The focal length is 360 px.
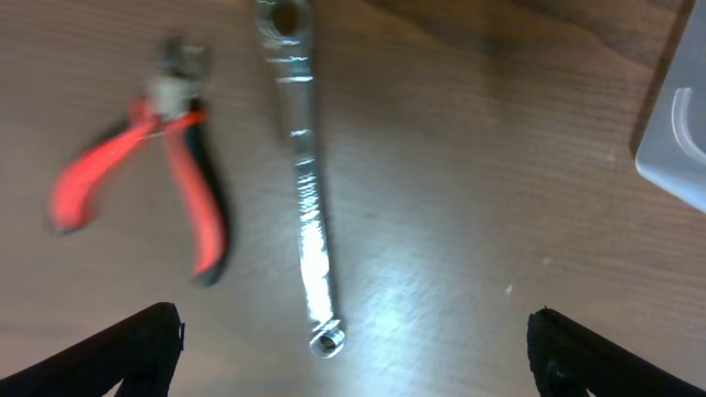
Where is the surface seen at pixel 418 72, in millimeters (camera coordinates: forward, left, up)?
(142, -25, 50)

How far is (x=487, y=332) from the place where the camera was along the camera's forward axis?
0.602 feet

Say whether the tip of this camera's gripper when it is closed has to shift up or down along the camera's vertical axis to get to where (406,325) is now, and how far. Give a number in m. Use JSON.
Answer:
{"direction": "down", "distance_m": 0.032}

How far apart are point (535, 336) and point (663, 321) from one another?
13.5cm

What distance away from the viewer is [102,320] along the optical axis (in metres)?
0.20

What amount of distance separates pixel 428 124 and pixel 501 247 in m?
0.07

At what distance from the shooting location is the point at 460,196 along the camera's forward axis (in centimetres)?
15.9

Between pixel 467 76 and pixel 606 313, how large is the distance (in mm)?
136

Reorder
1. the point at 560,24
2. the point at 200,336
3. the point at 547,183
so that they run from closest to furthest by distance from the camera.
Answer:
1. the point at 560,24
2. the point at 547,183
3. the point at 200,336

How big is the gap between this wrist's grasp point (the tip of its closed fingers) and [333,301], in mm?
90

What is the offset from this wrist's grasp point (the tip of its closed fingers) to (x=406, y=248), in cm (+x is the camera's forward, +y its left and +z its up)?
(7.4, -2.5, 1.0)

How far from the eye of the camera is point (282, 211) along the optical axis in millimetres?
167

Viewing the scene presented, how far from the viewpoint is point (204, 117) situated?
15.5cm

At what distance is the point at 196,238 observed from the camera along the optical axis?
17.6cm

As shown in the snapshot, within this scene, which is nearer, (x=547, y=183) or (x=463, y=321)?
(x=547, y=183)

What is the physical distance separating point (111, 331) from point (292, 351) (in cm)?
13.5

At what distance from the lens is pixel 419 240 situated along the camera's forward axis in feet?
0.55

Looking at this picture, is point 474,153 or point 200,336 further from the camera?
point 200,336

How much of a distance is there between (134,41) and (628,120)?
203mm

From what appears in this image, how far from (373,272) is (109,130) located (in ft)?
0.45

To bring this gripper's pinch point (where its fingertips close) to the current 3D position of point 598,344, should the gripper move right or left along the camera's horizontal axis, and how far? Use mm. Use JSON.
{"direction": "right", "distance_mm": 50}

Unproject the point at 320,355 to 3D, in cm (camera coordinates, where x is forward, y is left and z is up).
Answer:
(19.6, 1.9, -8.6)

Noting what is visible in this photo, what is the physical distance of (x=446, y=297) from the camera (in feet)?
0.58

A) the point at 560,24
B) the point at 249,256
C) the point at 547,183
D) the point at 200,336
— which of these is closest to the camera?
the point at 560,24

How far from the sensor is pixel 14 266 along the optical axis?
189 millimetres

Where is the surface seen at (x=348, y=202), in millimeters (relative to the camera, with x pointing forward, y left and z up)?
(163, 3, -2)

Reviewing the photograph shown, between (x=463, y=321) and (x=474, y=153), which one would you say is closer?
(x=474, y=153)
